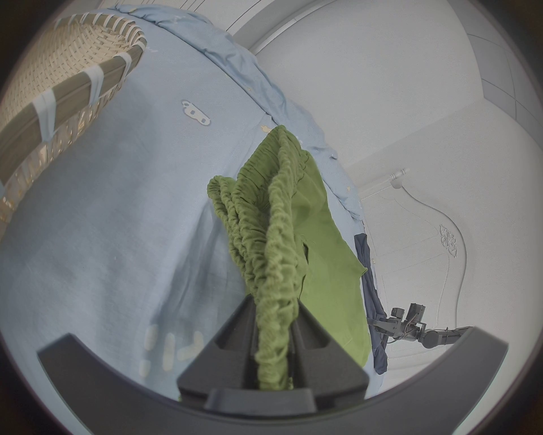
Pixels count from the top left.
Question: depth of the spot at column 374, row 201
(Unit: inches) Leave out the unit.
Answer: 43.1

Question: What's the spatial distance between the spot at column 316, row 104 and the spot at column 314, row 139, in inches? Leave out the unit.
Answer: 40.2

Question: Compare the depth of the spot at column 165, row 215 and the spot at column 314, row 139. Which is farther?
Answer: spot at column 314, row 139

